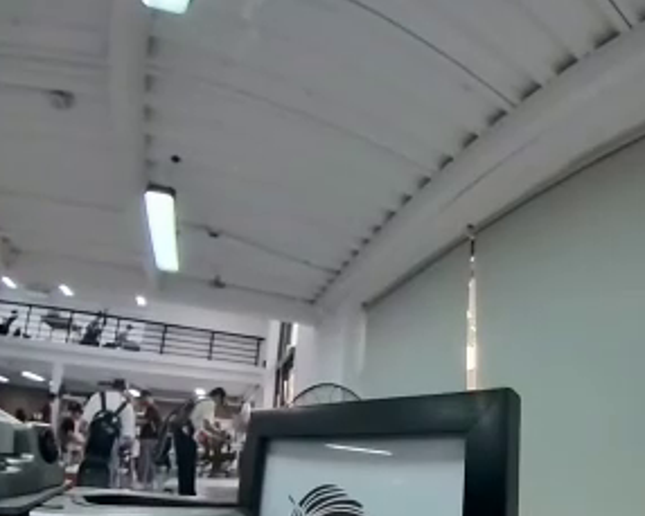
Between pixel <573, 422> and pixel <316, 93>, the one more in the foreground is pixel <573, 422>.
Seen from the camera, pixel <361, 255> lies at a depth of 383cm.
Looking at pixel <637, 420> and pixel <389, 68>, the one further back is pixel <389, 68>.
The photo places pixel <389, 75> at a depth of 219cm.
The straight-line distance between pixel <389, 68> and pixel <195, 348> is 715cm.
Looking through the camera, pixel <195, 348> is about 784cm away.
